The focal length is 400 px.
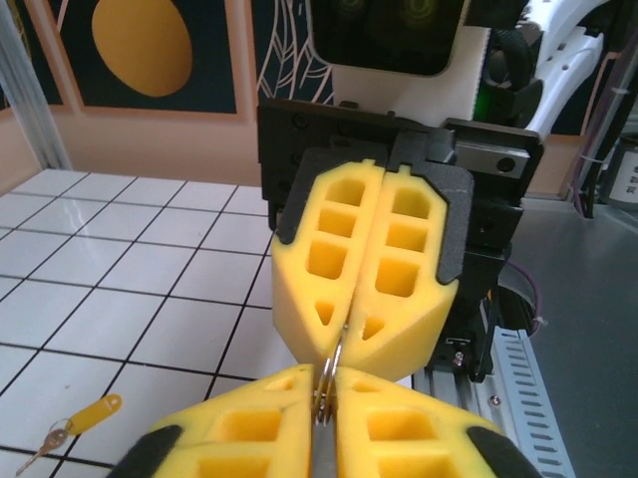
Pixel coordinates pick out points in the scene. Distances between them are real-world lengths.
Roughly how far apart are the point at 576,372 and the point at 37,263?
0.680 meters

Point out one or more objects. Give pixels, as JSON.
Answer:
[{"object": "keyring", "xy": [328, 380]}]

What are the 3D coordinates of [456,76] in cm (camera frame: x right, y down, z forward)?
(4.5, -5.4, 12.7)

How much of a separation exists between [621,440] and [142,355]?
18.49 inches

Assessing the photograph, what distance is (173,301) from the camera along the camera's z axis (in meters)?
0.485

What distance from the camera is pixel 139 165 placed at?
805mm

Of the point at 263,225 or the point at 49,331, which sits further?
the point at 263,225

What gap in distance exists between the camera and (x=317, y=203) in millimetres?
114

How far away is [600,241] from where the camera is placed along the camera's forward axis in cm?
59.2

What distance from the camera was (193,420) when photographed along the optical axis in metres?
0.066

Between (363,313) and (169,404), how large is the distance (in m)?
0.346

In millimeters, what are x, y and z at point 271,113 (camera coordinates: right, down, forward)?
(-16, -45, 139)

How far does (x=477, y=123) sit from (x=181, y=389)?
0.365 metres

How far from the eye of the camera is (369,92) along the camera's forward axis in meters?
0.140

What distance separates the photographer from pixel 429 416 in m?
0.068

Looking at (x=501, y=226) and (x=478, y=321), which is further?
(x=478, y=321)

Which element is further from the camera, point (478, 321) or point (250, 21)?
point (250, 21)

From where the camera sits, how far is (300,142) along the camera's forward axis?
0.144m
